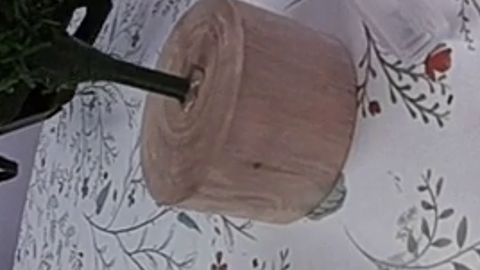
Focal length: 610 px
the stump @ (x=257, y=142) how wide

6.0 centimetres

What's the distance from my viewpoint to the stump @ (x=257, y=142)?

19.6 centimetres

